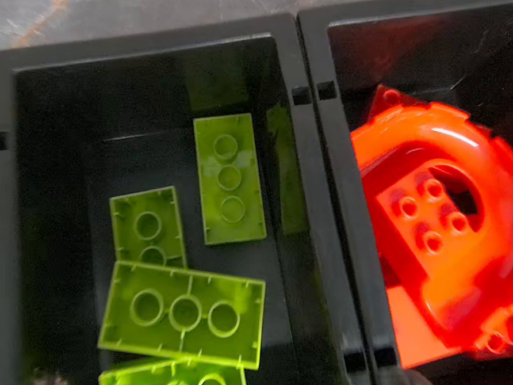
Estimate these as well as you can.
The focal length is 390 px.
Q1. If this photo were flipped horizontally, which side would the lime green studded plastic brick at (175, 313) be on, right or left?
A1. Right.

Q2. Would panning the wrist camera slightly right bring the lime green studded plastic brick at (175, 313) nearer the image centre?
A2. No.

